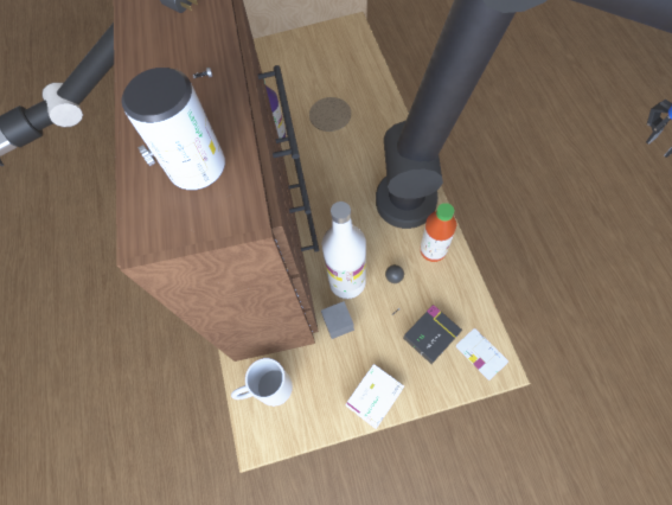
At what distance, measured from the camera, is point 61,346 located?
1.79 m

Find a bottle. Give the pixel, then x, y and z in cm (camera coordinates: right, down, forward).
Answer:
(437, 234), at (19.0, -3.5, 88.3)

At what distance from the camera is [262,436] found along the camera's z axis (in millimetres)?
871

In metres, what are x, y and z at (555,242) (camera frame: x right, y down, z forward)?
(0.857, -0.040, 1.852)

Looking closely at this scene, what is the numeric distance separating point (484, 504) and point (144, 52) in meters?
1.55

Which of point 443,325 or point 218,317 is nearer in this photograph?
point 218,317

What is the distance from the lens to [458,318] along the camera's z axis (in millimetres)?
941

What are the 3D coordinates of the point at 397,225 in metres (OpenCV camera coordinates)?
(0.133, -0.058, 1.019)

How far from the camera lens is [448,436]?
1.59 meters

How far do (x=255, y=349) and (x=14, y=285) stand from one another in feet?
5.07

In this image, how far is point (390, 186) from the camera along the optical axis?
888mm

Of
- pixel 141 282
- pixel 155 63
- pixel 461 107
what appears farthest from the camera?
pixel 461 107

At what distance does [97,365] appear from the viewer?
175.3cm

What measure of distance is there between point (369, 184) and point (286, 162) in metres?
0.20

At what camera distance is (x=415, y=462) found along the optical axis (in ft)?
5.12

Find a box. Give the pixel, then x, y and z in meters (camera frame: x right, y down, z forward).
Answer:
(432, 334), at (0.183, 0.156, 0.903)

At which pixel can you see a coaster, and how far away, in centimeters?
(330, 114), 116.5 centimeters

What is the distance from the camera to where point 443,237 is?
2.911ft

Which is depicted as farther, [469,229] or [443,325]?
[469,229]

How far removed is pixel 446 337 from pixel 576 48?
2.00m
